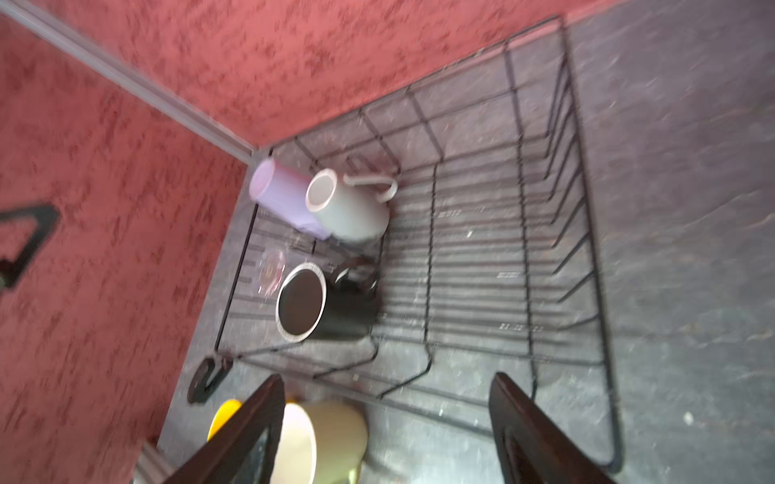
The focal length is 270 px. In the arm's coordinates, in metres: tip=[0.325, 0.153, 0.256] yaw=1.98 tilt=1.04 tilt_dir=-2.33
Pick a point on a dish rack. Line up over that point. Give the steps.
Dish rack: at (485, 253)
Spot straight below the gripper: (514, 384)
Error right in the image: about -0.007 m
Error up in the image: about 0.136 m
Image right, in the arm's axes = (cos(yaw), sin(yaw)) = (cos(1.98), sin(1.98)) = (-0.398, 0.917)
Image up, in the arm's axes = (-sin(yaw), cos(yaw)) = (-0.917, -0.398)
Move = error right * image right + error up * image up = -0.007 * (-0.398, 0.917) + 0.136 * (-0.917, -0.398) = (-0.122, -0.061) m
Target = tip + move = (0.325, 0.153) + (-0.122, -0.061) = (0.203, 0.092) m
Distance to move = sqrt((-0.122)^2 + (-0.061)^2) = 0.136 m
Lined up before moving (within 0.02 m)? 0.136 >= 0.02, so no
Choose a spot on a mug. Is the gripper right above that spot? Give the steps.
Mug: at (348, 209)
Spot straight below the gripper: (514, 384)
Error right in the image: about -0.140 m
Error up in the image: about 0.183 m
Image right, in the arm's axes = (cos(yaw), sin(yaw)) = (cos(1.98), sin(1.98)) = (-0.398, 0.917)
Image up, in the arm's axes = (-sin(yaw), cos(yaw)) = (-0.917, -0.398)
Move = error right * image right + error up * image up = -0.140 * (-0.398, 0.917) + 0.183 * (-0.917, -0.398) = (-0.112, -0.201) m
Target = tip + move = (0.325, 0.153) + (-0.112, -0.201) = (0.213, -0.048) m
Distance to move = sqrt((-0.112)^2 + (-0.201)^2) = 0.230 m
Lined up (within 0.02 m)? 0.230 >= 0.02, so no
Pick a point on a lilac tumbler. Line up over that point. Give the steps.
Lilac tumbler: at (278, 184)
Spot straight below the gripper: (514, 384)
Error right in the image: about -0.234 m
Error up in the image: about 0.230 m
Image right, in the arm's axes = (cos(yaw), sin(yaw)) = (cos(1.98), sin(1.98)) = (-0.398, 0.917)
Image up, in the arm's axes = (-sin(yaw), cos(yaw)) = (-0.917, -0.398)
Move = error right * image right + error up * image up = -0.234 * (-0.398, 0.917) + 0.230 * (-0.917, -0.398) = (-0.118, -0.306) m
Target = tip + move = (0.325, 0.153) + (-0.118, -0.306) = (0.207, -0.153) m
Distance to move = sqrt((-0.118)^2 + (-0.306)^2) = 0.328 m
Lined up before moving (within 0.02 m)? 0.328 >= 0.02, so no
